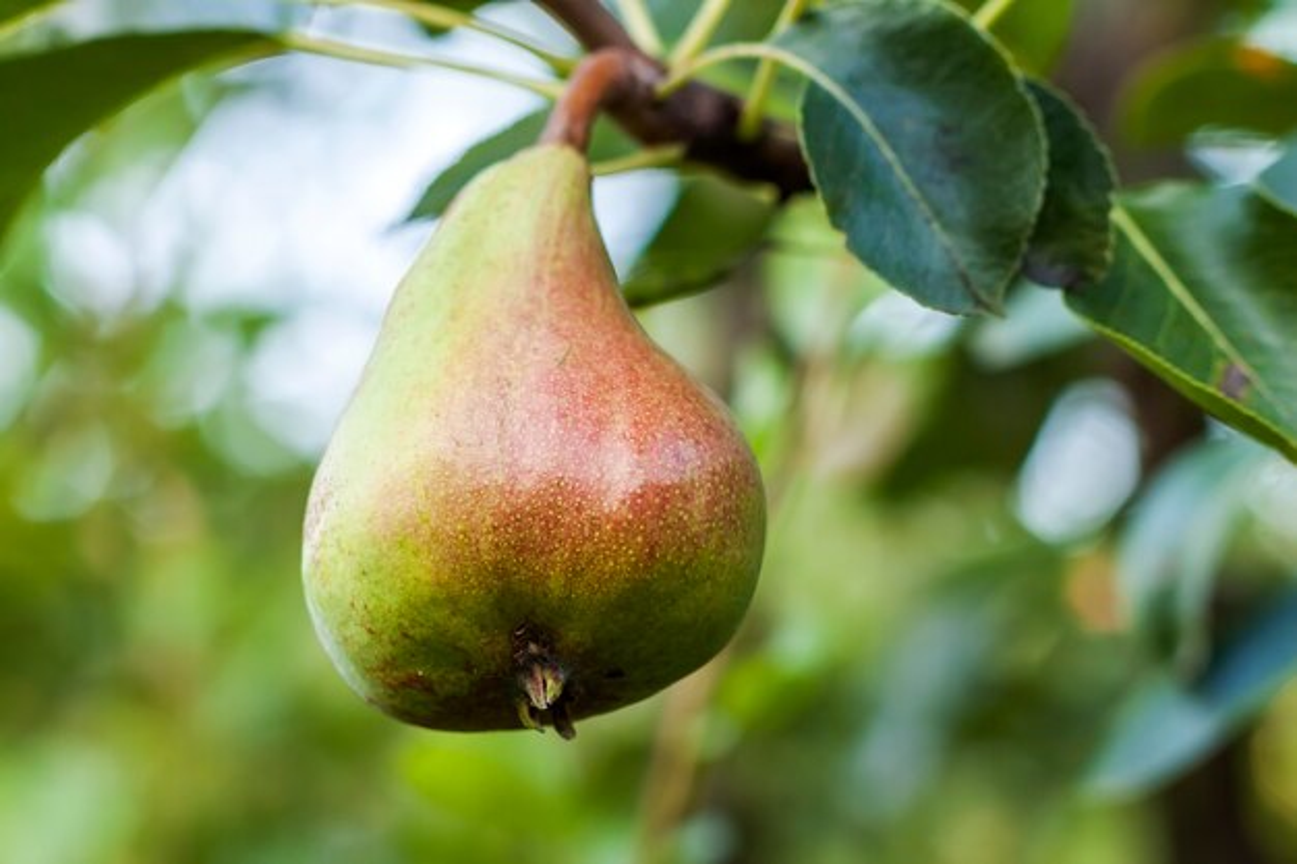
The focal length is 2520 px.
Q1. Am I right that the pear stem at (599,94) is closer to the camera than the green leaf at (502,152), or not? True or false?
A1. True

Q2. Am I right that the spot at pixel (1202,539) is closer to the camera than the spot at pixel (591,297), or not? True or false?
A2. False

Q3. Am I right that the spot at pixel (1233,88) is closer to the camera than the pear at (527,481), or not? True or false?
A3. False

Q4. distance from camera to the spot at pixel (912,32)? Reply in plain English.
A4. The spot at pixel (912,32) is at a depth of 0.377m.

